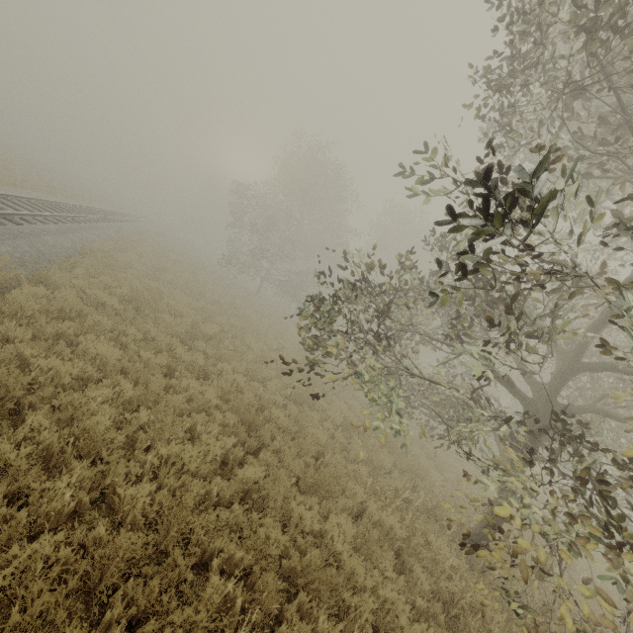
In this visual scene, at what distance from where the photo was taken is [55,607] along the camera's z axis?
9.07 feet

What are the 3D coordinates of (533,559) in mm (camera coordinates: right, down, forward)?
(2939, 3288, 4285)

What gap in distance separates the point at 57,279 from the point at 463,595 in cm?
1250

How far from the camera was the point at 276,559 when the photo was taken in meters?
4.81

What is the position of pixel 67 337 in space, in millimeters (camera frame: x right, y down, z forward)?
(-5661, 484, 7203)

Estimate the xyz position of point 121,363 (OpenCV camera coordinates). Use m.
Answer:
(-4.51, 1.08, 7.31)

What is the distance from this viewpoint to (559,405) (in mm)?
8055

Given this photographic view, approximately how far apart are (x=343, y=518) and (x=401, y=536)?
1.59 m

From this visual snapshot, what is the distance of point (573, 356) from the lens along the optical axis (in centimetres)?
798

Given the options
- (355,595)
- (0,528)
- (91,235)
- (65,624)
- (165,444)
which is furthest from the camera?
(91,235)

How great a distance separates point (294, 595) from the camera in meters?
4.55

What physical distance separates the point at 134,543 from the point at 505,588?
17.5 ft

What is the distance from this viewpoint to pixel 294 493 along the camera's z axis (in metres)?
6.33

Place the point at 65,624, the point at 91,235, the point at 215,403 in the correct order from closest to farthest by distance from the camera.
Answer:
the point at 65,624
the point at 215,403
the point at 91,235

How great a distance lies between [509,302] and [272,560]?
489 cm

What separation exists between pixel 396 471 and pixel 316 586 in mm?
6597

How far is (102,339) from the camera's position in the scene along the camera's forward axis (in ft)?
25.5

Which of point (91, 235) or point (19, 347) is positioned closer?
point (19, 347)

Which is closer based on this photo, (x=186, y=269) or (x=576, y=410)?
(x=576, y=410)

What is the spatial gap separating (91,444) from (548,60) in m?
9.70

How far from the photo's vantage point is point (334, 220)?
33.3 meters

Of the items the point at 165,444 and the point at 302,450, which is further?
the point at 302,450

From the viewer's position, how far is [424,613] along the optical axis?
17.7 ft
